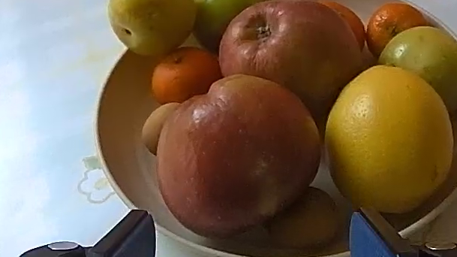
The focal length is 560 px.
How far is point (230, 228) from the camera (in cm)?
21.1
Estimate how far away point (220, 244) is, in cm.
23.0
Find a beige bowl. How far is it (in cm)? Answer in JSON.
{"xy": [126, 103], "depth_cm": 29.3}
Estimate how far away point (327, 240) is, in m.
0.224
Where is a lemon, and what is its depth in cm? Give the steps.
Position in the image: (389, 134)
Endpoints: (340, 189), (436, 93)
Apparent size = √((436 − 340)² + (189 − 93)²) = 136 px
Physical size ≈ 5.6 cm
Depth = focal length × physical size / apparent size = 560 × 5.6 / 136 = 23.1 cm
